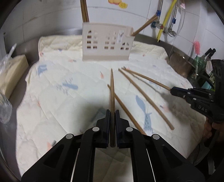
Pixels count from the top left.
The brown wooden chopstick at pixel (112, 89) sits 20 centimetres from the camera.
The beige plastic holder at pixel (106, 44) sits 27 centimetres from the camera.
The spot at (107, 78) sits 24 centimetres from the camera.
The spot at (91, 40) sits 25 centimetres from the camera.
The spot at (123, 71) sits 28 centimetres from the camera.
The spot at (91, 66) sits 27 centimetres from the camera.
